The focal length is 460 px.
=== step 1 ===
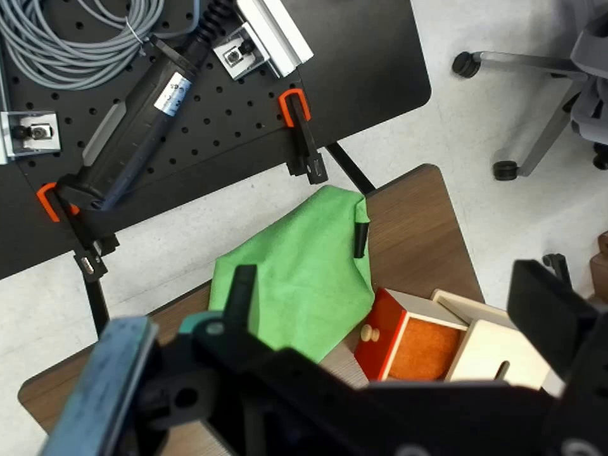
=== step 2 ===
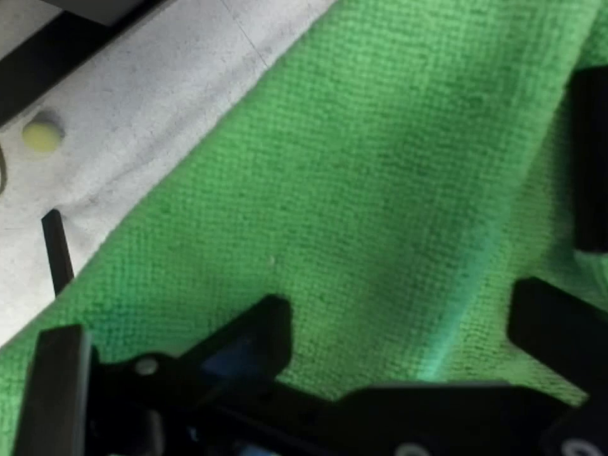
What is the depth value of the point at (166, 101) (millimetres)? 787 mm
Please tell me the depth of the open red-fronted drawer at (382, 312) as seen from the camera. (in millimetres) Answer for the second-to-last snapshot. 599 mm
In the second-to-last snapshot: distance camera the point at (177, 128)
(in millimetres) 521 mm
